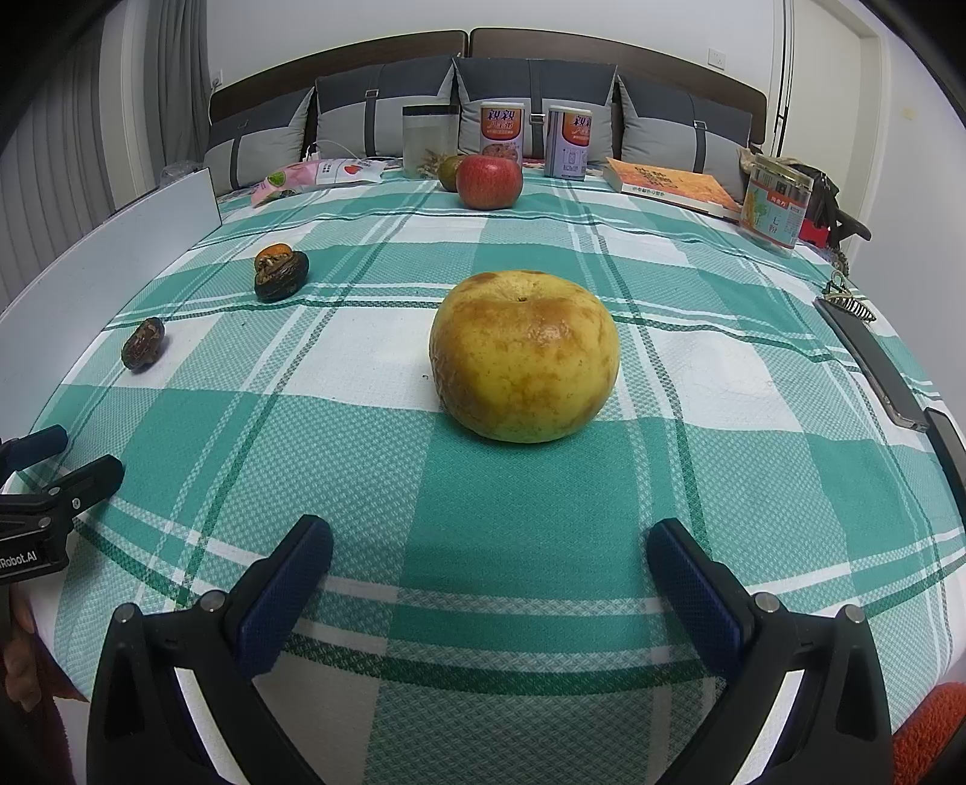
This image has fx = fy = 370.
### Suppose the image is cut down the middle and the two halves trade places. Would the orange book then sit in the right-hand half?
no

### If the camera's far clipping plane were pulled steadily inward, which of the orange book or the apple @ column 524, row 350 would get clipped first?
the orange book

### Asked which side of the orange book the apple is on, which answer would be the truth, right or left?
left

